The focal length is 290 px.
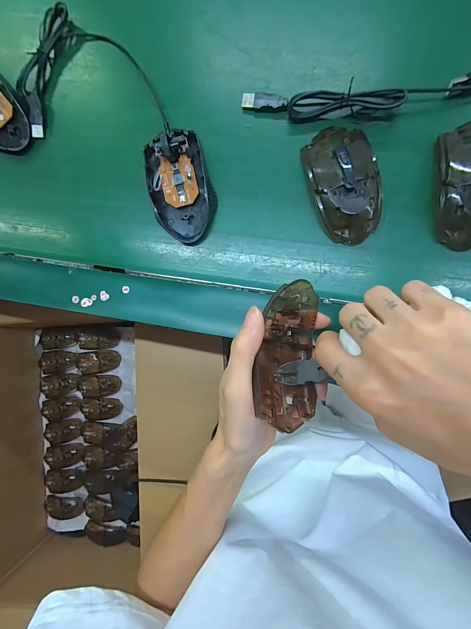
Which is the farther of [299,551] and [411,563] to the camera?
[299,551]

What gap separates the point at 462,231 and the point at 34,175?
17.73 inches

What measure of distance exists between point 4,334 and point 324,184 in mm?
769

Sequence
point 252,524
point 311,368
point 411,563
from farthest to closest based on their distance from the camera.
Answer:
point 252,524 → point 411,563 → point 311,368

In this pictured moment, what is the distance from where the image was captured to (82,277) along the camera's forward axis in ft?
1.06

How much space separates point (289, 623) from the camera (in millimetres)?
201

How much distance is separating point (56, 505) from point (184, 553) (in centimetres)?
70.3

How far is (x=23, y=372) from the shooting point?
2.396 feet

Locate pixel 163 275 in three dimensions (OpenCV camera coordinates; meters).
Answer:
(-0.078, -0.042, 0.315)

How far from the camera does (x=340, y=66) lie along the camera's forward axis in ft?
0.95

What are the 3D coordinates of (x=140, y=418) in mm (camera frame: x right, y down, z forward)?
(-187, 207, 565)

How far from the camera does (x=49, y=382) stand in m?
0.77

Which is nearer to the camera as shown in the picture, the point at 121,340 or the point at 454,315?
the point at 454,315

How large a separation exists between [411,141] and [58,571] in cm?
119.3

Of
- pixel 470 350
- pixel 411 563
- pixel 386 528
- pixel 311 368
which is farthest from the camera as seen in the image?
pixel 386 528

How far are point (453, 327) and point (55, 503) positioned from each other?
98.3 centimetres

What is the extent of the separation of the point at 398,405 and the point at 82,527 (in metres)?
0.93

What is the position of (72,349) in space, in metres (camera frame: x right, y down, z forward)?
(-0.440, 0.095, 0.776)

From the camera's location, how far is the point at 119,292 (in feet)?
1.04

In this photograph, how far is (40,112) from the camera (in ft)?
1.06

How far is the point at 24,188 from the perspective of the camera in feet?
1.11

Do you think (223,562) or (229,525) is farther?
(229,525)

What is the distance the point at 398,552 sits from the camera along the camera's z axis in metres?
0.26
